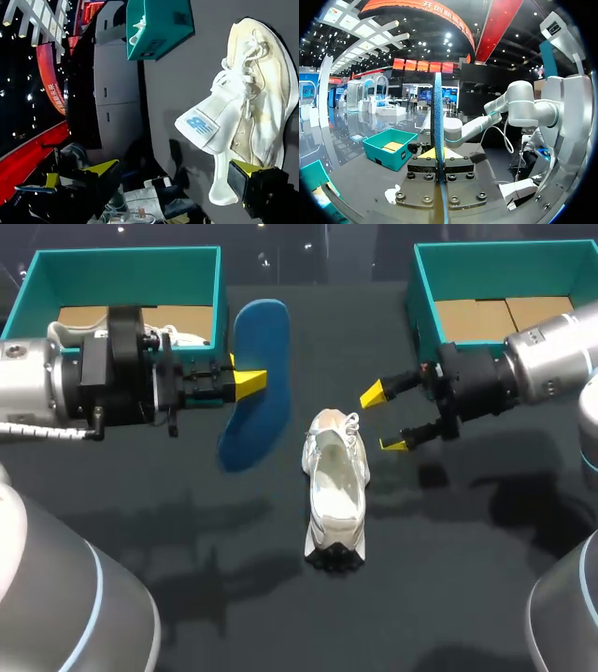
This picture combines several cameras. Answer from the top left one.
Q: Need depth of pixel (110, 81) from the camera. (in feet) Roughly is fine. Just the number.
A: 8
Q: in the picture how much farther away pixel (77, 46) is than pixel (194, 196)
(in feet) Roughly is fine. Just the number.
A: 6
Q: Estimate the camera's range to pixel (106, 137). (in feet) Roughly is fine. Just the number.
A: 8
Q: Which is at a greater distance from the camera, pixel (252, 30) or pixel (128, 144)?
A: pixel (128, 144)
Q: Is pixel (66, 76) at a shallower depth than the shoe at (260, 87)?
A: no
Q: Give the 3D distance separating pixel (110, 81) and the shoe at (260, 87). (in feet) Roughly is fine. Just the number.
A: 8
